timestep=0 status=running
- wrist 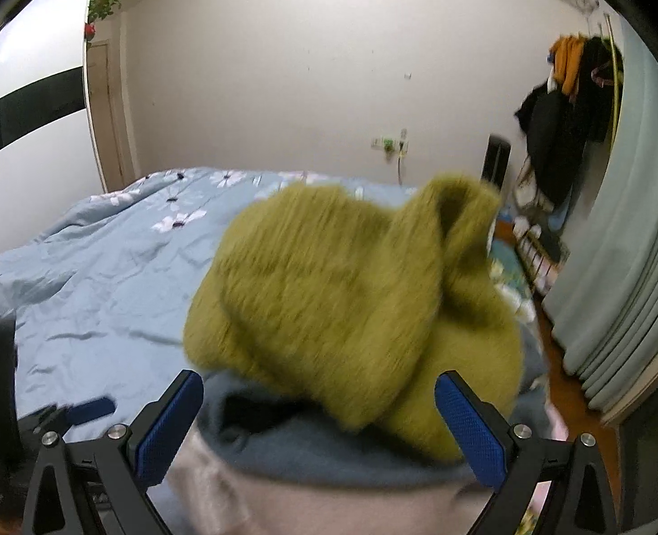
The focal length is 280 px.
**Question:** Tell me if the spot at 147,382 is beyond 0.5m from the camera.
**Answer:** no

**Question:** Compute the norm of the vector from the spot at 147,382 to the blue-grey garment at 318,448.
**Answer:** 0.210m

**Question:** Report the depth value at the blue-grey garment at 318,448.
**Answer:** 0.131m

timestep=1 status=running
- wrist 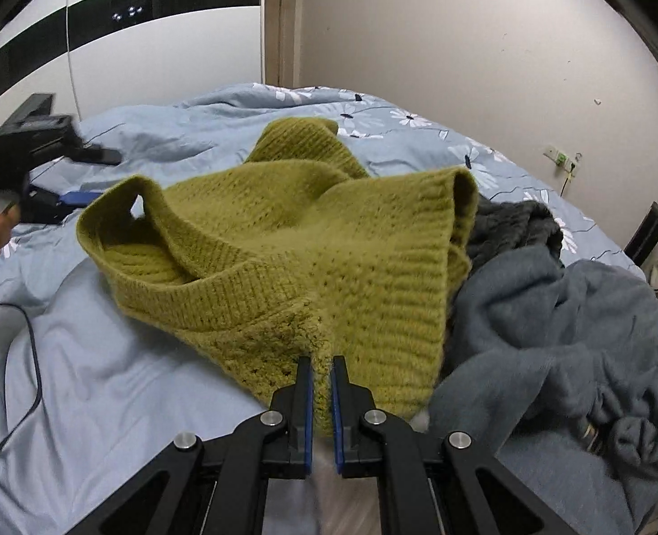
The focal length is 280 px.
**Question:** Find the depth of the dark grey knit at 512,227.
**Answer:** 0.160m

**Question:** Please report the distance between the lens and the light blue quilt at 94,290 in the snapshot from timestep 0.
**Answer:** 0.387m

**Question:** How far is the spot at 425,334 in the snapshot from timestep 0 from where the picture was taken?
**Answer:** 0.113m

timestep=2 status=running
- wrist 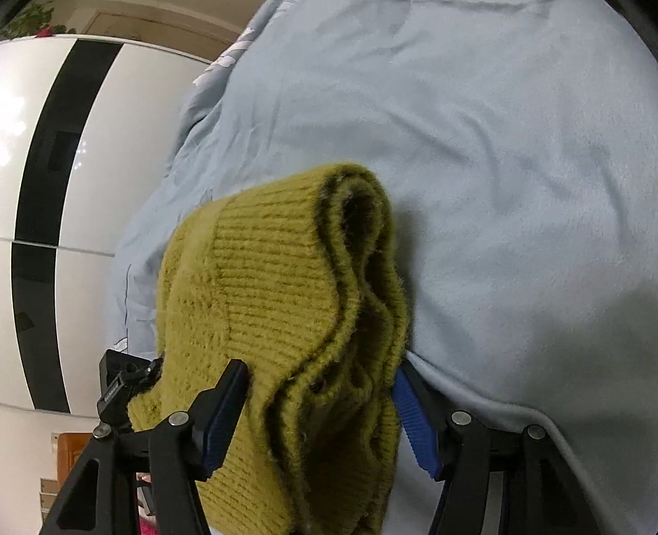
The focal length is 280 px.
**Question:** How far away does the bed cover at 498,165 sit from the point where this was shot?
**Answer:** 0.085m

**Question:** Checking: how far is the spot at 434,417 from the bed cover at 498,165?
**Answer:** 0.090m

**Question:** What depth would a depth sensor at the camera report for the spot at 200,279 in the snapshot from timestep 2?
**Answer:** 0.126m

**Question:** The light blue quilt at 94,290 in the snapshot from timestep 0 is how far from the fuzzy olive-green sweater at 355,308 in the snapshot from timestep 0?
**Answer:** 0.524m

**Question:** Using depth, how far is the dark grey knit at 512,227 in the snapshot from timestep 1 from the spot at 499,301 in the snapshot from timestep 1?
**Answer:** 0.062m

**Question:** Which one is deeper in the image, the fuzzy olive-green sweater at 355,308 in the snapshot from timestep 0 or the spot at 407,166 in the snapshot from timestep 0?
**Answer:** the spot at 407,166 in the snapshot from timestep 0

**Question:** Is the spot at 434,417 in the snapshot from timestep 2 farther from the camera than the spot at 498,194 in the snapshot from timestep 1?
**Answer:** no

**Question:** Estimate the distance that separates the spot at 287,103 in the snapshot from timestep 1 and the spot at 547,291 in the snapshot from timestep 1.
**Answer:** 0.945m

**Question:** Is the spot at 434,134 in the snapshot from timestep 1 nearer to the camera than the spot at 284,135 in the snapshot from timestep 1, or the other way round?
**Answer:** the spot at 284,135 in the snapshot from timestep 1

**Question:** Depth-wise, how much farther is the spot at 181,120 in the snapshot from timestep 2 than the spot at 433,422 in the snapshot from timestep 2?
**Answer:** 0.516m

